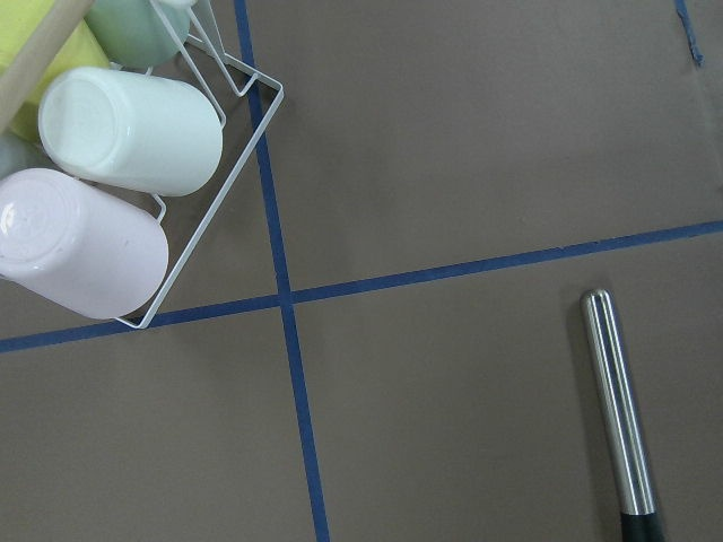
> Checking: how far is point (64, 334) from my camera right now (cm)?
40.6 cm
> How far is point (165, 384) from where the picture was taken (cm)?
40.7 cm
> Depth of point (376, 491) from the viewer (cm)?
40.8 cm
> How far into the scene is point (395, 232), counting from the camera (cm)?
43.8 cm
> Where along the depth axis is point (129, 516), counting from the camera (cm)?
39.2 cm
